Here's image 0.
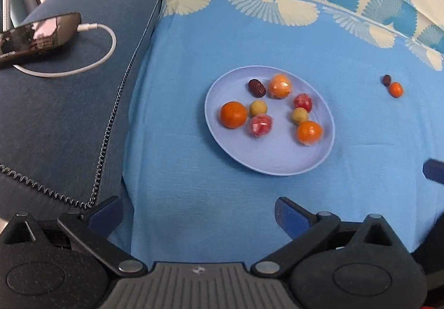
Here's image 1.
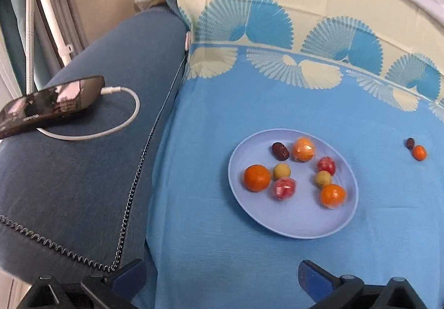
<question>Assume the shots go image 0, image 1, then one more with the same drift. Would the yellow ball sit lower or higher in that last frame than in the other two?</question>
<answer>Lower</answer>
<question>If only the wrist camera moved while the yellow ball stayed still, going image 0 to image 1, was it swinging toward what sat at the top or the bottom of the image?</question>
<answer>The top</answer>
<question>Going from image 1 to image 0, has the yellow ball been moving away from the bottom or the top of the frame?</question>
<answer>The bottom</answer>
